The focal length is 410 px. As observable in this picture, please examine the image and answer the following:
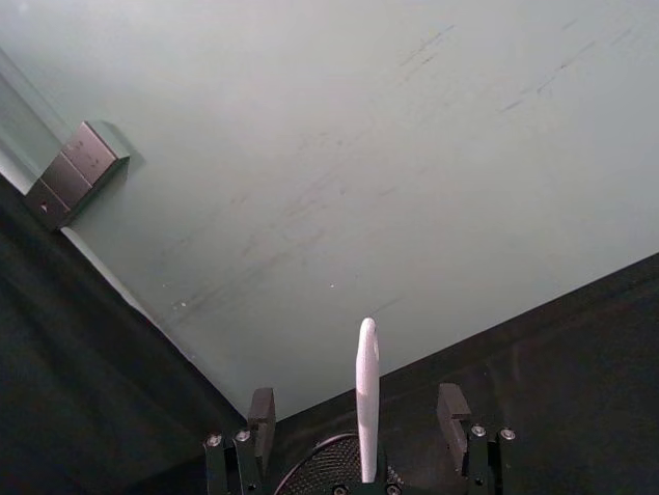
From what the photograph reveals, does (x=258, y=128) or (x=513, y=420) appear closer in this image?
(x=513, y=420)

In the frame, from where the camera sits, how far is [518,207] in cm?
67.1

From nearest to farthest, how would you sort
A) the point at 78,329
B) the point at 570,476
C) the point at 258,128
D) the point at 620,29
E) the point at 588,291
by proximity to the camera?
the point at 570,476 < the point at 588,291 < the point at 620,29 < the point at 258,128 < the point at 78,329

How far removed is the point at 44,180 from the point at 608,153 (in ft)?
3.335

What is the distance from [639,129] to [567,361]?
451 millimetres

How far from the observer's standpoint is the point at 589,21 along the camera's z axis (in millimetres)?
557

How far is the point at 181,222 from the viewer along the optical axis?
2.719 ft

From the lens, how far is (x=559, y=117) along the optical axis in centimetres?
60.9

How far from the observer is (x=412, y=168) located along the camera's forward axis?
68.6 centimetres

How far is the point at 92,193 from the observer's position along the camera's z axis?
0.828 metres

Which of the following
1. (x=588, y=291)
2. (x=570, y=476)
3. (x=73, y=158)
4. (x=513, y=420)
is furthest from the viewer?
(x=73, y=158)

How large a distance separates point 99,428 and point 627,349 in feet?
3.019

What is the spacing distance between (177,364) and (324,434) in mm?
565

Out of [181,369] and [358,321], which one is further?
[181,369]

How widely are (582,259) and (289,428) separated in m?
0.546

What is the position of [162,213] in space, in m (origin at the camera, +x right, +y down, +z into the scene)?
(-0.340, -0.070, 0.830)

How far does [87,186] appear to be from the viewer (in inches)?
31.45

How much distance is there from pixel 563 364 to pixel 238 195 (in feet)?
1.988

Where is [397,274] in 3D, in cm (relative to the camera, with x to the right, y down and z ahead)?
(12.8, 5.0, 76.6)

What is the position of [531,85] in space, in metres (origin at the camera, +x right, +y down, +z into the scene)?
(0.299, -0.240, 0.601)

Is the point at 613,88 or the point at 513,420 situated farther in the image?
the point at 613,88

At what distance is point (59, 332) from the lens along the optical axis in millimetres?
829

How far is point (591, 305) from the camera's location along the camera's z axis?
36.4cm
